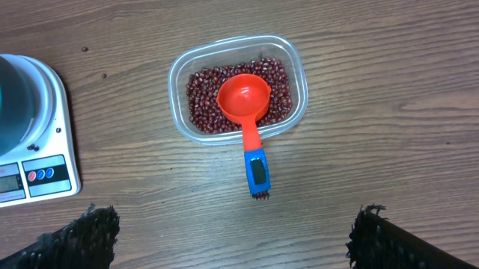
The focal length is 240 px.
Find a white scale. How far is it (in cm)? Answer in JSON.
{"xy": [39, 172], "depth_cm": 35.5}
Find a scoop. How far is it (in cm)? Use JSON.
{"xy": [245, 90], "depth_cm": 32.0}
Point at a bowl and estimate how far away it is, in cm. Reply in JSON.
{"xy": [228, 51], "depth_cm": 29.3}
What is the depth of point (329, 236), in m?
0.331
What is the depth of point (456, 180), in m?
0.319
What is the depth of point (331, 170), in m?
0.335
